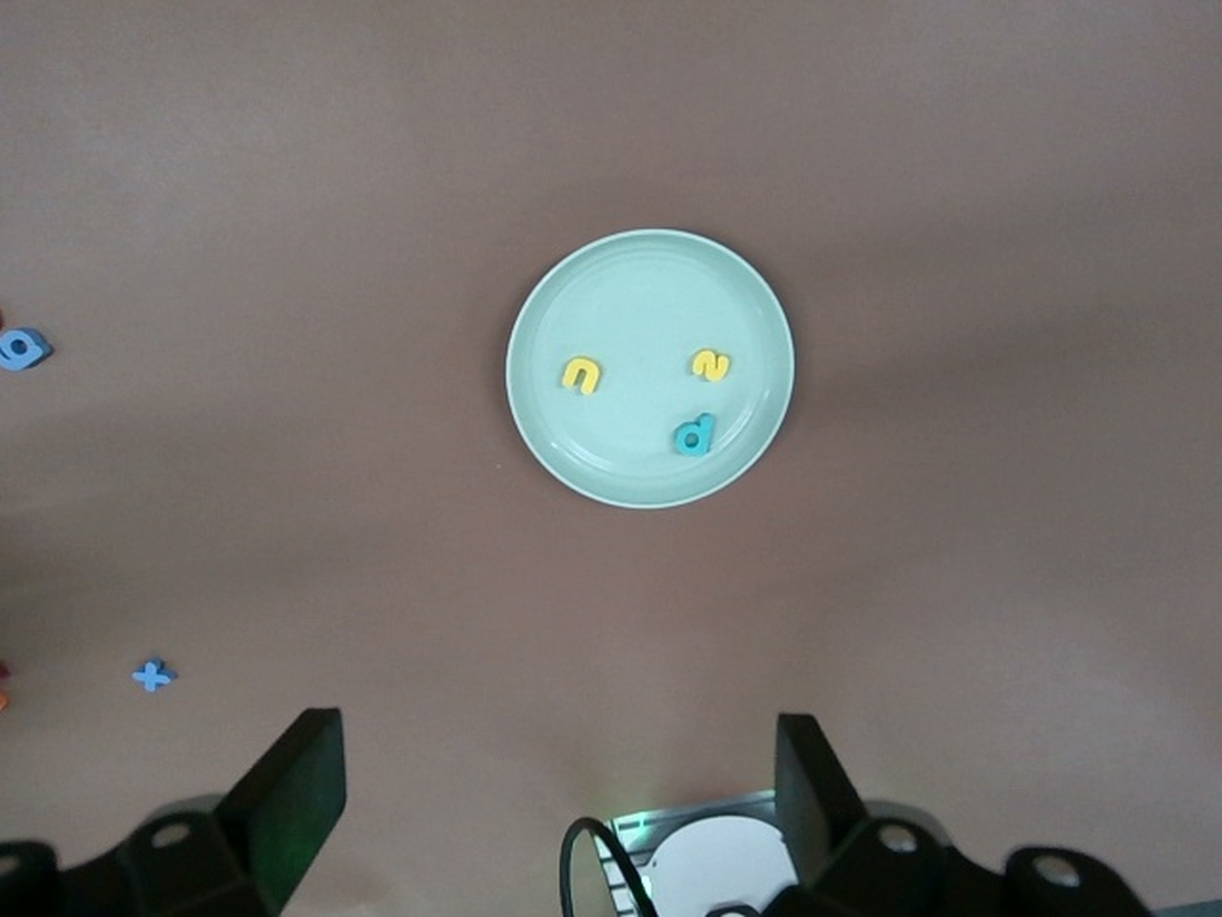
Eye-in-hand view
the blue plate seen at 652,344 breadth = 19.8 cm
